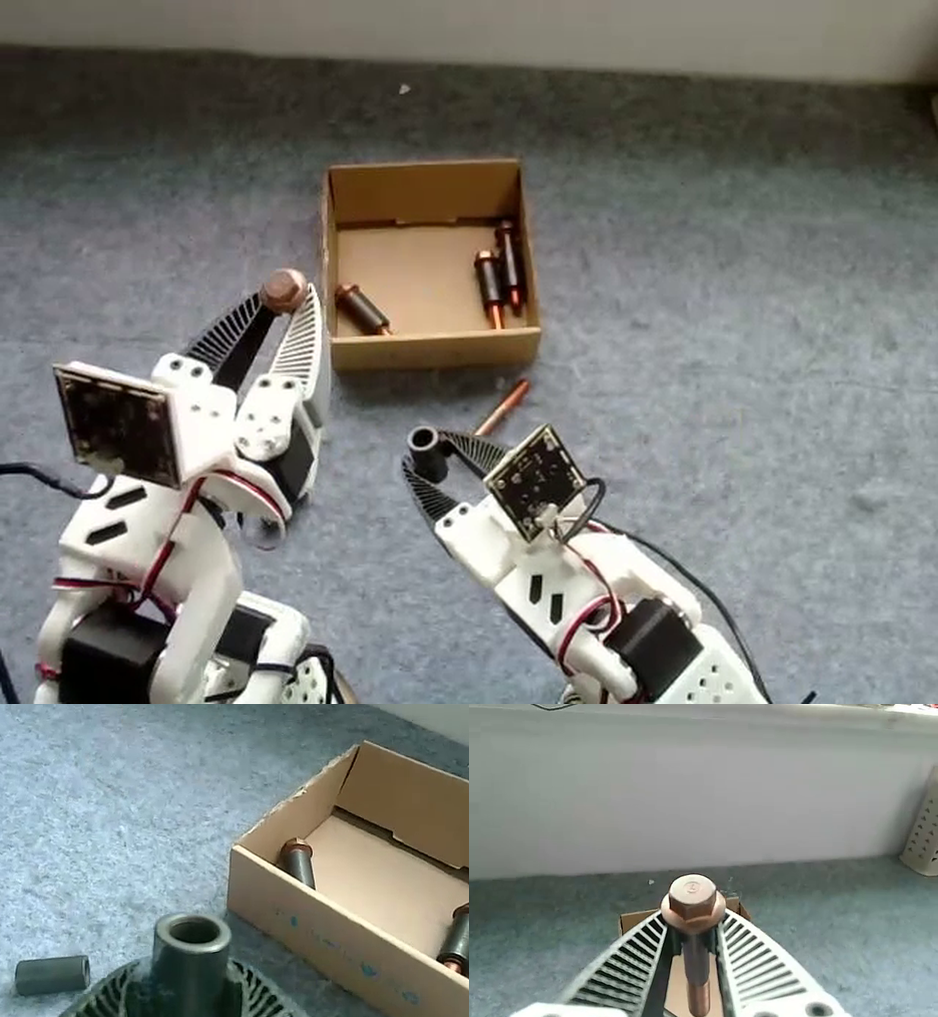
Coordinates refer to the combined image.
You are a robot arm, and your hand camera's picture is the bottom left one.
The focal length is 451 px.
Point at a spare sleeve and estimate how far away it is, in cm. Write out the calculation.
Pixel: (50, 974)
Opposite edges: (51, 958), (54, 993)
Apparent span = sqrt((54 - 51)**2 + (993 - 958)**2) = 35 px
Physical span ~ 1.8 cm
Distance from the camera = focal length * physical span / apparent span = 451 * 1.8 / 35 = 23.2 cm
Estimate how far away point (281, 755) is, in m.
0.406
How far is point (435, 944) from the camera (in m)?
0.265
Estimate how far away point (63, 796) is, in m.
0.353
